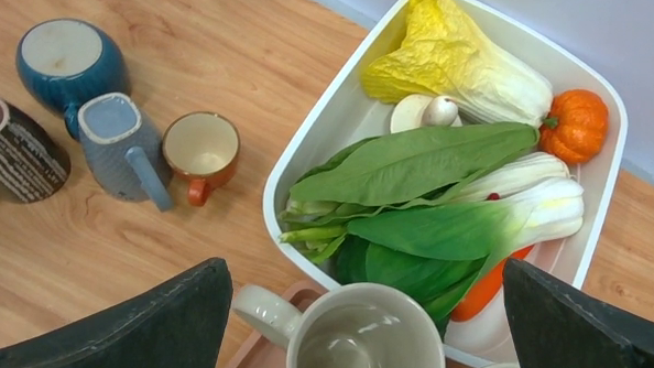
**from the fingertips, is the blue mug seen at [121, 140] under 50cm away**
yes

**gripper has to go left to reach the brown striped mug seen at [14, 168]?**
yes

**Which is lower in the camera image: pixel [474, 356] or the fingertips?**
pixel [474, 356]

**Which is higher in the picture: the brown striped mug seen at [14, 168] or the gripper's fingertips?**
the brown striped mug seen at [14, 168]

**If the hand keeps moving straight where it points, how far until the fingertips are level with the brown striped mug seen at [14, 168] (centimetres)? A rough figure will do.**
18cm

